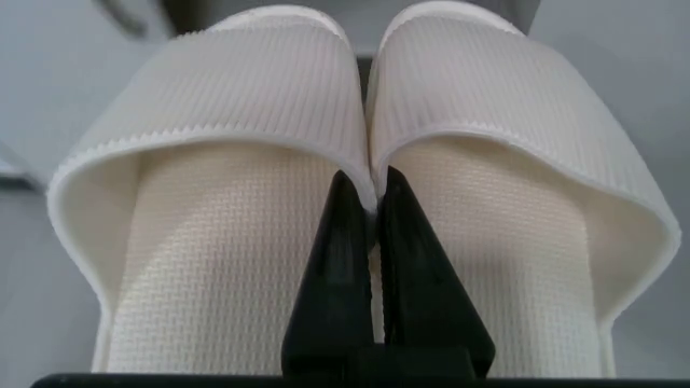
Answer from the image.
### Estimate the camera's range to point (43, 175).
0.396 metres

